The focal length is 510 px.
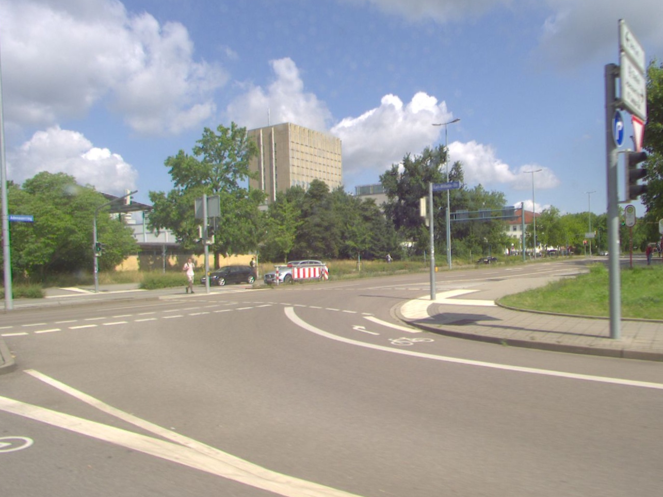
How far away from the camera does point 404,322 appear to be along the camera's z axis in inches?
473

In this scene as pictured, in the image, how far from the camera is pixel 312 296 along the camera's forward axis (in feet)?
58.8

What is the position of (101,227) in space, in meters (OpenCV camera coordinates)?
(-16.63, -1.47, 39.19)

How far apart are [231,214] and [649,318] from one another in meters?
42.0

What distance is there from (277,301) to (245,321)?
4040 millimetres

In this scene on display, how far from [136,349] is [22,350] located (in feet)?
6.63

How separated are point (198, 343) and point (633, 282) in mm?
14959

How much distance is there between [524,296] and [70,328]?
37.9 feet

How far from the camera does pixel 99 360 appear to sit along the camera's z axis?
27.4ft

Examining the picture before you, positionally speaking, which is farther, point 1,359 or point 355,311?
point 355,311

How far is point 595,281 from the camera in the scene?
17.0 m

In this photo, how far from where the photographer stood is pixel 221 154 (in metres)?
55.7

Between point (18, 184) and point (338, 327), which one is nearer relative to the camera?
point (338, 327)

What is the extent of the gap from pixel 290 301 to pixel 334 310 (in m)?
2.52

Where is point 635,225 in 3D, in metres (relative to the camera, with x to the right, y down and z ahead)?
(16.93, -1.26, 26.65)

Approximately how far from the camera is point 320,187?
66503 millimetres

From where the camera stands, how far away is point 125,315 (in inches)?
564

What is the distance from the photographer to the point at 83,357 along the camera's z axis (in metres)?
8.65

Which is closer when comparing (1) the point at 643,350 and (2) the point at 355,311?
(1) the point at 643,350

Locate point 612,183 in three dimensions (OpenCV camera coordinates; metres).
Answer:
(4.86, -1.09, 8.32)

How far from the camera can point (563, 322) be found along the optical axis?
10339mm

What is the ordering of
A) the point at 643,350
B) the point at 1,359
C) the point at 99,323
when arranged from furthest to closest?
1. the point at 99,323
2. the point at 1,359
3. the point at 643,350

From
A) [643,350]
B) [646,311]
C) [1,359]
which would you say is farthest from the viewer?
[646,311]
